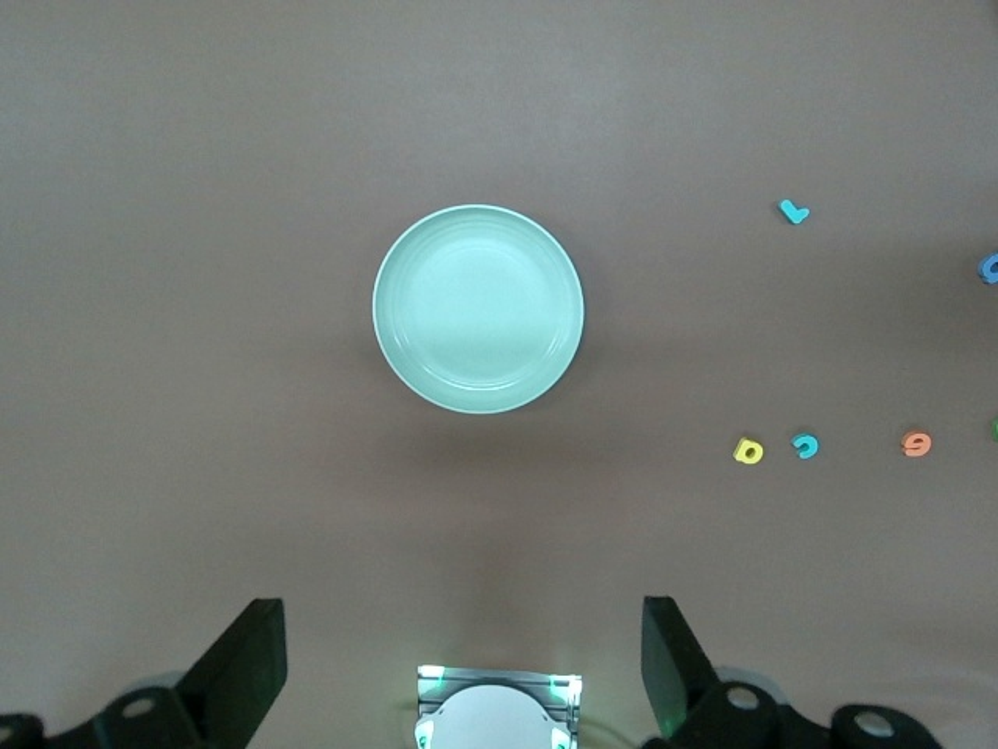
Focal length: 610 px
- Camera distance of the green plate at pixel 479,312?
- Somewhere near 58.7 centimetres.
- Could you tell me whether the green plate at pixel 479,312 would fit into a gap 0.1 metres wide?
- No.
